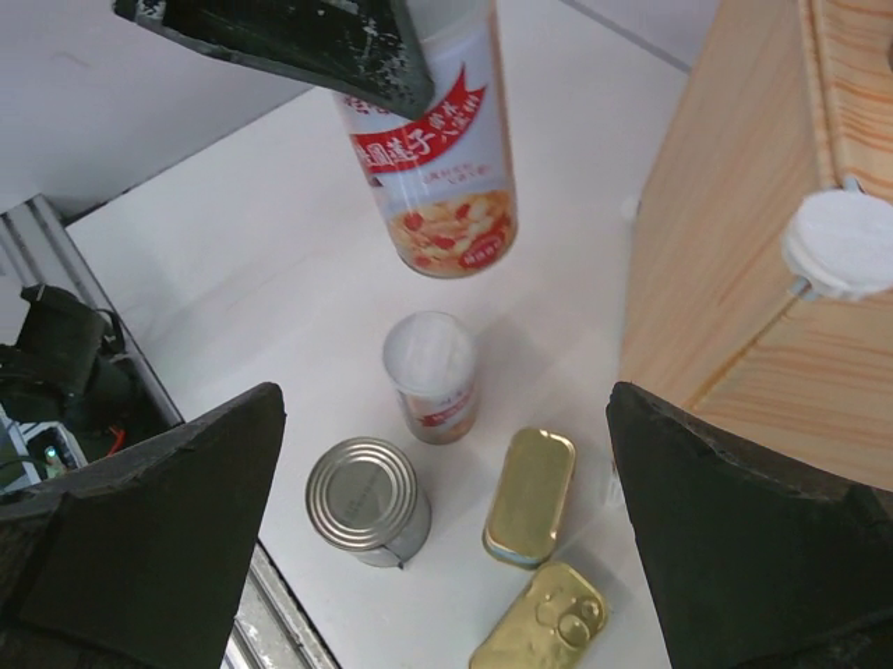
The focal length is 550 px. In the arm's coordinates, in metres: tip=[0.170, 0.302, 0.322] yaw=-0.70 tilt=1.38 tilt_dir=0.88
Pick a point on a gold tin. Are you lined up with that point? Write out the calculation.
Gold tin: at (522, 526)
Where the gripper would land if lowered vertically: (469, 544)
Error right in the image ~ 0.039 m
Error up in the image ~ 0.005 m
Image right, in the arm's axes = (cos(yaw), sin(yaw)) = (cos(-0.70), sin(-0.70)) = (0.765, -0.644)
Image up, in the arm's axes = (-sin(yaw), cos(yaw)) = (0.644, 0.765)
Move = error right * image right + error up * image up = 0.039 * (0.765, -0.644) + 0.005 * (0.644, 0.765) = (0.033, -0.021) m
Goal = tip + move = (0.170, 0.302) + (0.033, -0.021) = (0.203, 0.281) m
Distance to move = sqrt(0.033**2 + (-0.021)**2) = 0.039 m
Lined up (within 0.02 m)? 0.039 >= 0.02, so no
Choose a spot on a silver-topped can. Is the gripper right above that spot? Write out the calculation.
Silver-topped can: at (367, 502)
Where the gripper would land if lowered vertically: (469, 544)
Error right in the image ~ -0.063 m
Error up in the image ~ 0.012 m
Image right, in the arm's axes = (cos(yaw), sin(yaw)) = (cos(-0.70), sin(-0.70)) = (0.765, -0.644)
Image up, in the arm's axes = (-sin(yaw), cos(yaw)) = (0.644, 0.765)
Move = error right * image right + error up * image up = -0.063 * (0.765, -0.644) + 0.012 * (0.644, 0.765) = (-0.040, 0.050) m
Goal = tip + move = (0.170, 0.302) + (-0.040, 0.050) = (0.130, 0.352) m
Distance to move = sqrt((-0.040)**2 + 0.050**2) = 0.064 m
Lined up (within 0.02 m)? 0.064 >= 0.02, so no
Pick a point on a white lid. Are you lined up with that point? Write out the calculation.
White lid: at (839, 237)
Where the gripper would land if lowered vertically: (469, 544)
Error right in the image ~ 0.119 m
Error up in the image ~ 0.045 m
Image right, in the arm's axes = (cos(yaw), sin(yaw)) = (cos(-0.70), sin(-0.70)) = (0.765, -0.644)
Image up, in the arm's axes = (-sin(yaw), cos(yaw)) = (0.644, 0.765)
Move = error right * image right + error up * image up = 0.119 * (0.765, -0.644) + 0.045 * (0.644, 0.765) = (0.120, -0.042) m
Goal = tip + move = (0.170, 0.302) + (0.120, -0.042) = (0.290, 0.260) m
Distance to move = sqrt(0.120**2 + (-0.042)**2) = 0.127 m
Lined up (within 0.02 m)? 0.127 >= 0.02, so no
